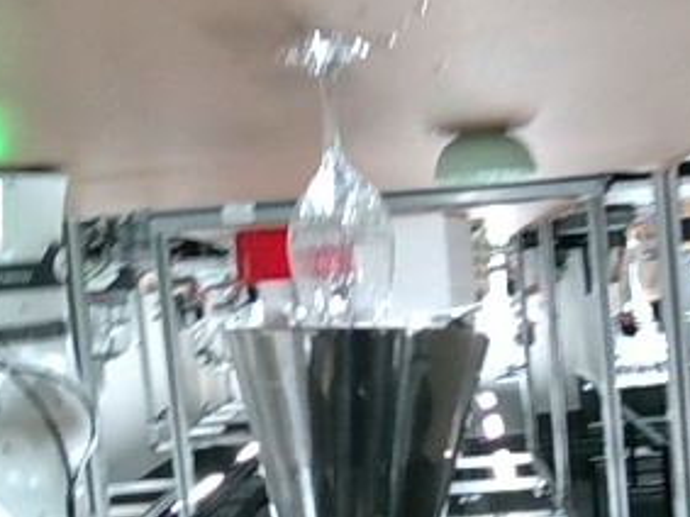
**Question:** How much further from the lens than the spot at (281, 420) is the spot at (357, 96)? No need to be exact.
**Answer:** 75 cm.

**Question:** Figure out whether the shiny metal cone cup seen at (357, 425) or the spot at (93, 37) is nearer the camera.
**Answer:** The shiny metal cone cup seen at (357, 425).

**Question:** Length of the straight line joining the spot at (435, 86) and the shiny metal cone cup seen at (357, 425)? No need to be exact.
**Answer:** 77 cm.

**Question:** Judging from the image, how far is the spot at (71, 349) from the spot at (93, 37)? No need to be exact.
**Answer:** 67 cm.

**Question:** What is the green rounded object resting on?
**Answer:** The pale tabletop

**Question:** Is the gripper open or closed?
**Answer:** Can't tell, no gripper fingers are clearly visible

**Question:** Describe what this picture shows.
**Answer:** An upside-down view of a clear stemmed glass and a green rounded object on a pale tabletop, with a shiny tapered metal object by the glass's rim and a cluttered room with metal frames behind.

